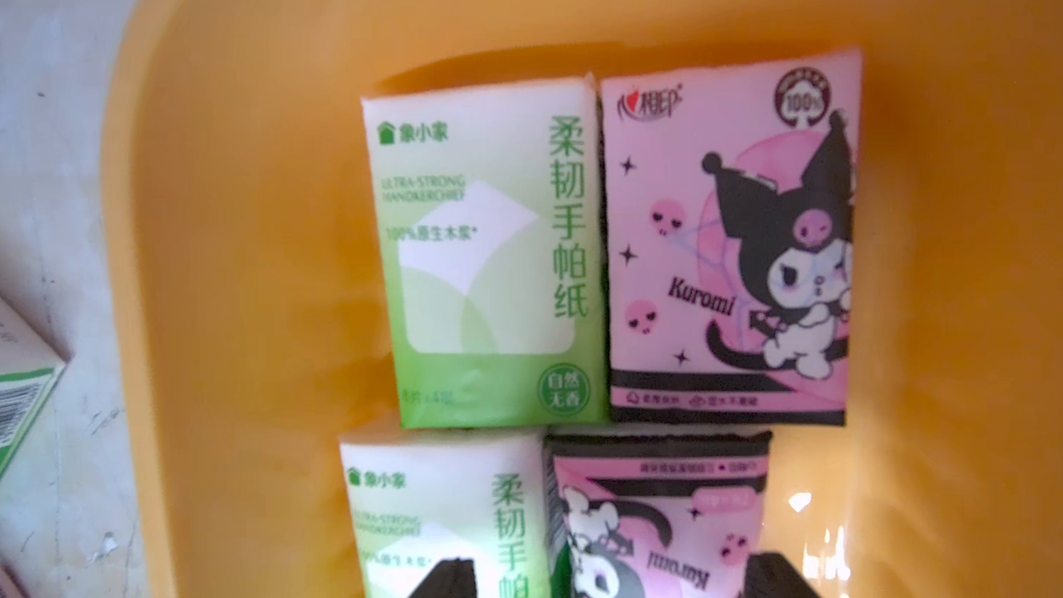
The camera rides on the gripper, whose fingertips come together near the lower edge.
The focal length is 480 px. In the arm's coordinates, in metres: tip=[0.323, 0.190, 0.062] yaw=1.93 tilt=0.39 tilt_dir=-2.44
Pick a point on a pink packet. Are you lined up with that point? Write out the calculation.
Pink packet: pixel (657, 567)
Where the gripper would land: (611, 551)
Offset right in the image ≈ 0.011 m
Offset up in the image ≈ -0.003 m
Image right, in the arm's axes = (cos(yaw), sin(yaw)) = (cos(1.93), sin(1.93)) = (-0.352, 0.936)
Image up, in the arm's axes = (-sin(yaw), cos(yaw)) = (-0.936, -0.352)
Move = offset right * image right + offset up * image up = 0.011 * (-0.352, 0.936) + (-0.003) * (-0.936, -0.352) = (-0.001, 0.011) m
Target = tip + move = (0.323, 0.190) + (-0.001, 0.011) = (0.322, 0.201) m
Length of the move = sqrt((-0.001)^2 + 0.011^2) = 0.011 m
Lined up (within 0.02 m)? 0.011 < 0.02, so yes
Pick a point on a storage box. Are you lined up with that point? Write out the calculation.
Storage box: pixel (154, 287)
Where the gripper would land: (611, 551)
Offset right in the image ≈ -0.079 m
Offset up in the image ≈ 0.057 m
Image right, in the arm's axes = (cos(yaw), sin(yaw)) = (cos(1.93), sin(1.93)) = (-0.352, 0.936)
Image up, in the arm's axes = (-sin(yaw), cos(yaw)) = (-0.936, -0.352)
Move = offset right * image right + offset up * image up = -0.079 * (-0.352, 0.936) + 0.057 * (-0.936, -0.352) = (-0.026, -0.094) m
Target = tip + move = (0.323, 0.190) + (-0.026, -0.094) = (0.297, 0.096) m
Length of the move = sqrt((-0.026)^2 + (-0.094)^2) = 0.098 m
Lined up (within 0.02 m)? 0.098 >= 0.02, so no
